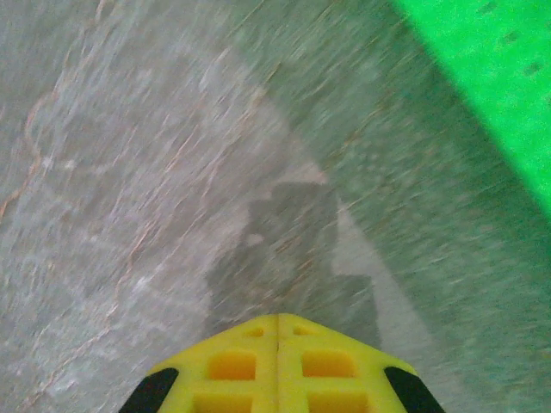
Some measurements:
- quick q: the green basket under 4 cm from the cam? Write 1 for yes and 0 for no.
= 0
